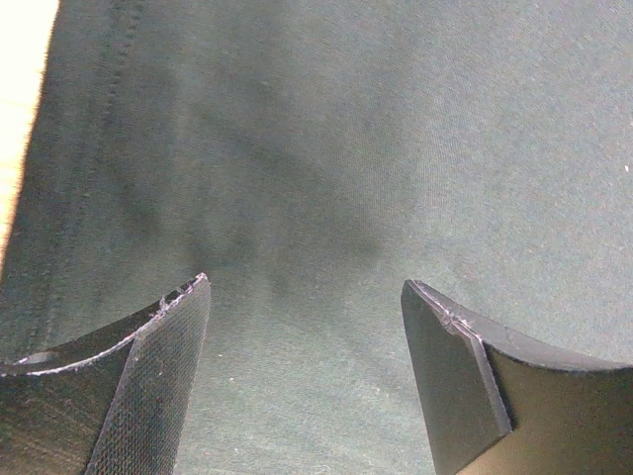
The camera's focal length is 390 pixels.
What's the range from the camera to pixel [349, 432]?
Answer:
0.20 m
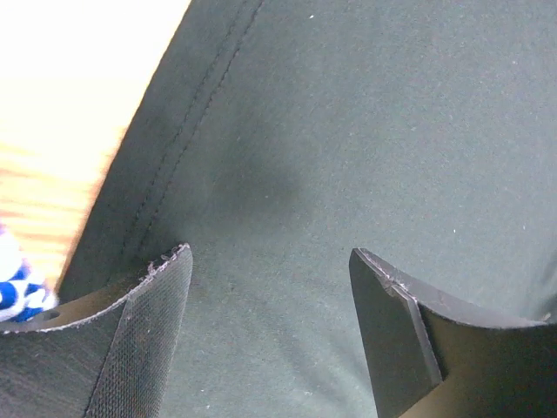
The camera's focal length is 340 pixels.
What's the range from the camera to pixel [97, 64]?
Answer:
0.11 m
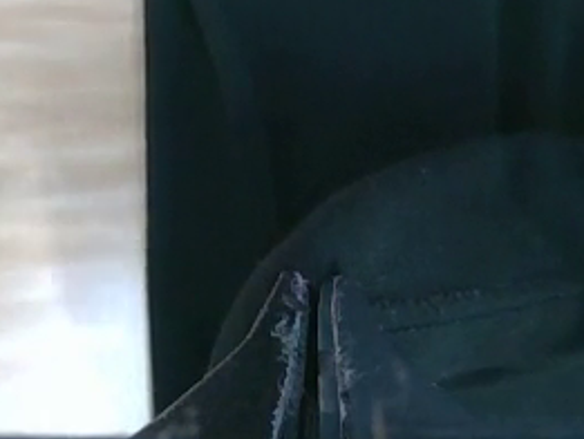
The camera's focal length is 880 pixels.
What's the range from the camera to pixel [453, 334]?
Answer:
0.17 m
